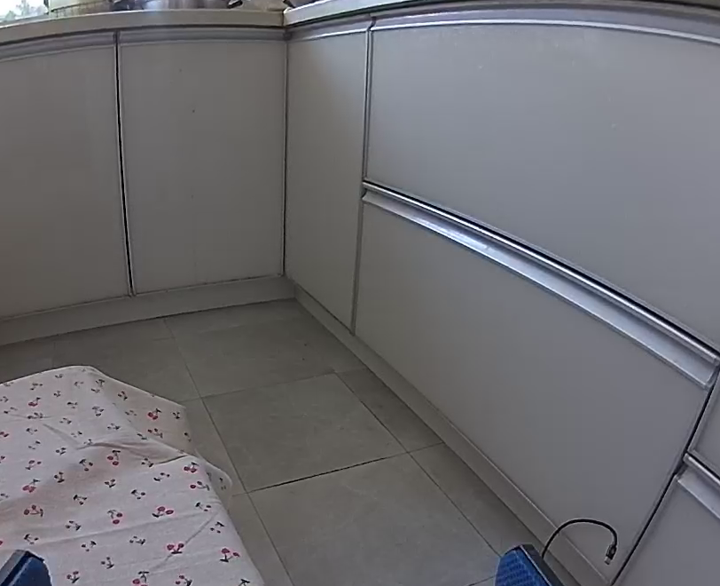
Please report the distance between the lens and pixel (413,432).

~99.6 centimeters

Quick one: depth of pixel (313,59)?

~114.4 centimeters

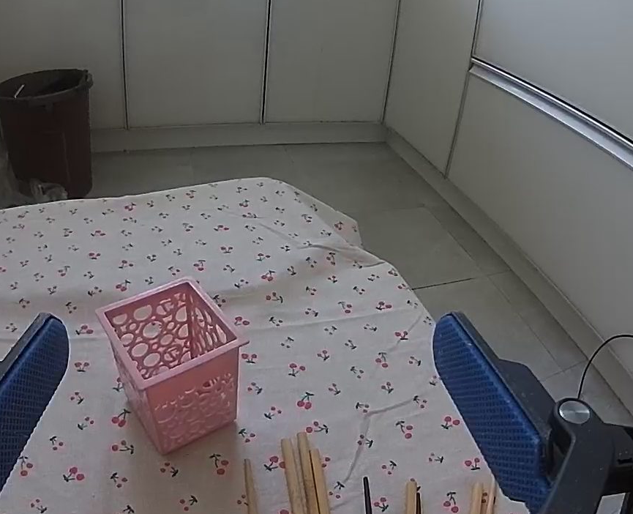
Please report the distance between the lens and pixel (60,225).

~50.2 centimeters

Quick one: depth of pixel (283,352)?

~41.2 centimeters

